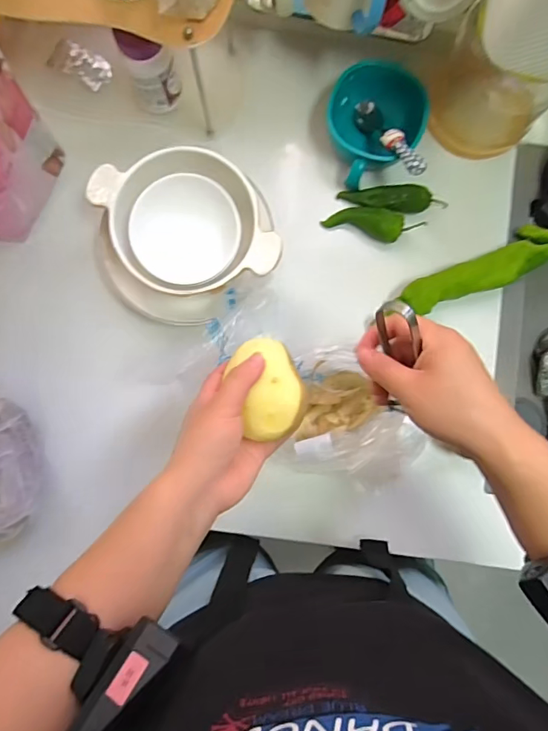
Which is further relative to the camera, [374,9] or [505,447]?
[374,9]

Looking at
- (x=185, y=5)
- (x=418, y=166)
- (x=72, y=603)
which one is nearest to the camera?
(x=72, y=603)

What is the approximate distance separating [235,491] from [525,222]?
50.6cm

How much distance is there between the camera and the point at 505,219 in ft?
1.978

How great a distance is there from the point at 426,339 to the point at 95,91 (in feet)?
1.721

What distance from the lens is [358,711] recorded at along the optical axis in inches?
10.25

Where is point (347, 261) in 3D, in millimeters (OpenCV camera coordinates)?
(91, -130, 590)

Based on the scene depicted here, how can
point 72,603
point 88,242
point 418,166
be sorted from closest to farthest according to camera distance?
point 72,603
point 418,166
point 88,242

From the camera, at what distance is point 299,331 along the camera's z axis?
1.934 feet

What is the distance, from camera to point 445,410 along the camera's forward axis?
13.07 inches

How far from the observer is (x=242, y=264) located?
501mm

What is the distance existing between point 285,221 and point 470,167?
0.241 meters

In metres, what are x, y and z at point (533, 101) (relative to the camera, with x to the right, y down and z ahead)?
(0.305, -0.310, 0.557)

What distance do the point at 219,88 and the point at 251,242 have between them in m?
0.258

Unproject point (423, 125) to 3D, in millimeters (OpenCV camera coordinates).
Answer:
(179, -287, 568)

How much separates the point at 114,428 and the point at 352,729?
44.2cm

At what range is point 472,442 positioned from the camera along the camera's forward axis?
323mm

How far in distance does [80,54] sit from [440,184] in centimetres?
47.5

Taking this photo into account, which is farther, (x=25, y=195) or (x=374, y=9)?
(x=25, y=195)

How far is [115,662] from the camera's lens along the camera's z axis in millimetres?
280

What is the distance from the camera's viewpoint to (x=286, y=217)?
23.63 inches

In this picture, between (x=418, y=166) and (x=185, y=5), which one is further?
(x=418, y=166)

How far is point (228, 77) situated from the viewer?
614 millimetres
